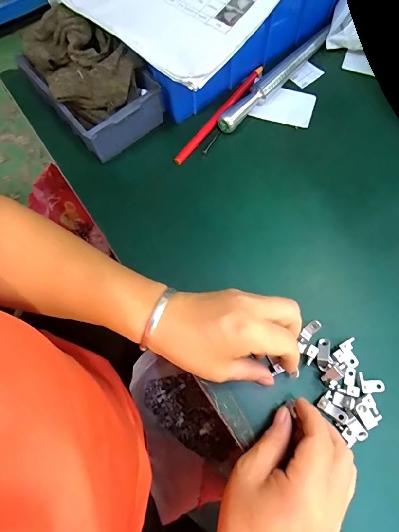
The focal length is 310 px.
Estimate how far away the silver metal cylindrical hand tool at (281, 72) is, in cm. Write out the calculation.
Edges: (219, 129), (330, 26)
Real size parallel to the image plane ≈ 17.9 cm
Size in pixels = √((330 − 219)² + (129 − 26)²) = 151 px
Depth = focal length × real size / size in pixels = 310 × 17.9 / 151 = 36.7 cm
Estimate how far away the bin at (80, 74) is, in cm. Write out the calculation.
Edges: (42, 15), (146, 134)
Real size parallel to the image plane ≈ 17.2 cm
Size in pixels = √((146 − 42)² + (134 − 15)²) = 158 px
Depth = focal length × real size / size in pixels = 310 × 17.2 / 158 = 33.7 cm
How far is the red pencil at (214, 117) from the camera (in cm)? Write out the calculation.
Edges: (262, 66), (175, 163)
Real size parallel to the image plane ≈ 15.1 cm
Size in pixels = √((262 − 175)² + (163 − 66)²) = 130 px
Depth = focal length × real size / size in pixels = 310 × 15.1 / 130 = 36.0 cm
